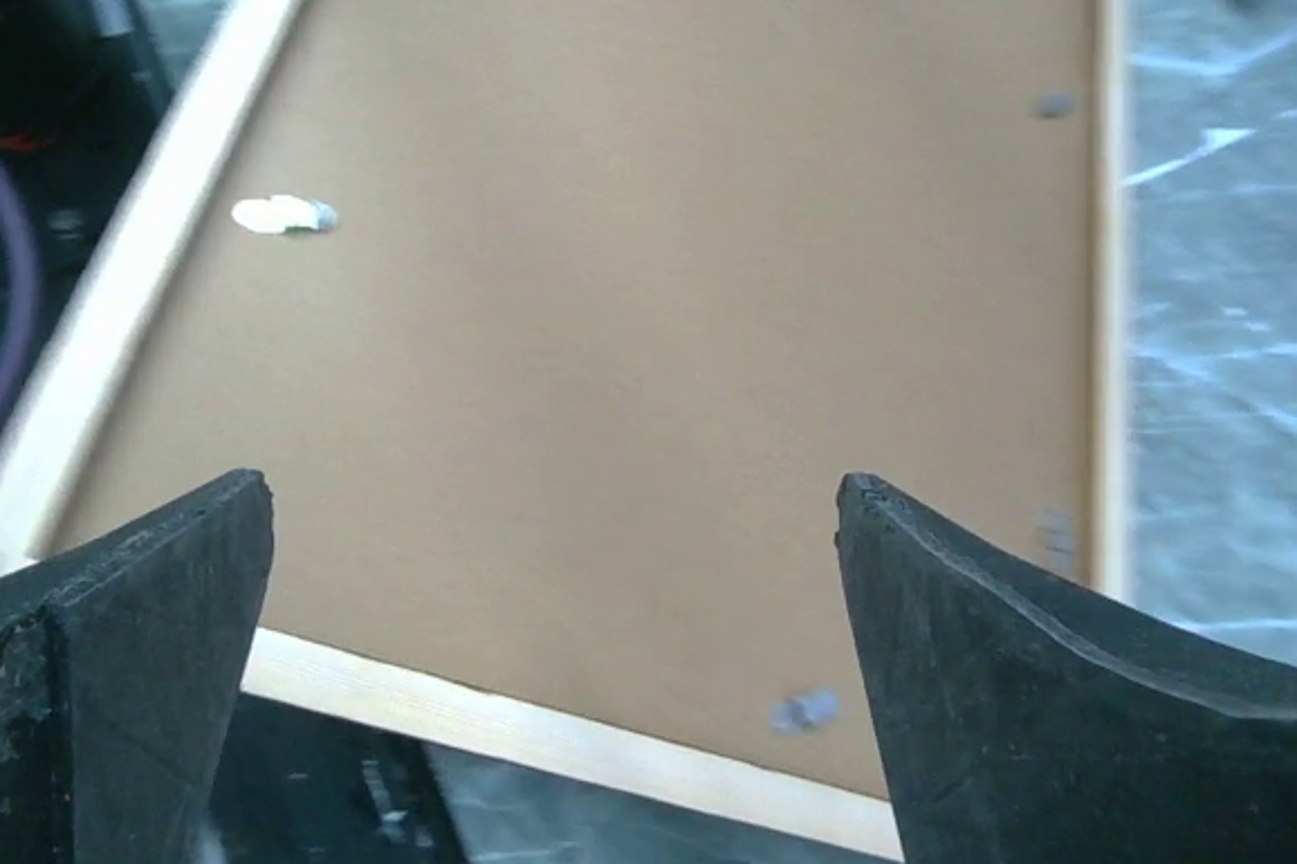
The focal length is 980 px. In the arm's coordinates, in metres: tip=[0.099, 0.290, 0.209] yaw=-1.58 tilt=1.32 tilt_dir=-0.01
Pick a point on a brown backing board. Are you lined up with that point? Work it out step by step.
Brown backing board: pixel (719, 265)
Going straight down, the gripper lands at: (561, 641)
Offset right in the picture ~ 0.049 m
Offset up in the picture ~ 0.123 m
Picture right, in the arm's axes = (cos(yaw), sin(yaw)) = (cos(-1.58), sin(-1.58)) = (-0.009, -1.000)
Picture up, in the arm's axes = (-sin(yaw), cos(yaw)) = (1.000, -0.009)
Move = offset right * picture right + offset up * picture up = 0.049 * (-0.009, -1.000) + 0.123 * (1.000, -0.009) = (0.123, -0.050) m
Goal = tip + move = (0.099, 0.290) + (0.123, -0.050) = (0.222, 0.240) m
Length of the move = sqrt(0.123**2 + (-0.050)**2) = 0.133 m
Lined up (within 0.02 m)? 0.133 >= 0.02, so no
